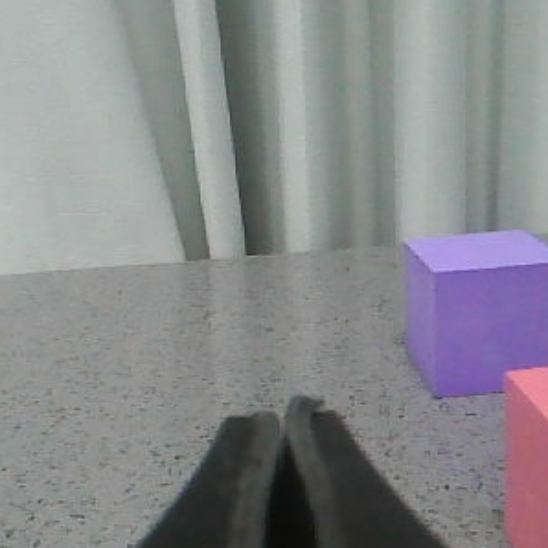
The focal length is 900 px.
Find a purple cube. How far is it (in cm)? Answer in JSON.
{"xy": [486, 293], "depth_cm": 39.6}
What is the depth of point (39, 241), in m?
0.66
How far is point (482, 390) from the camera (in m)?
0.41
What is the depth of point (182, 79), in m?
0.66
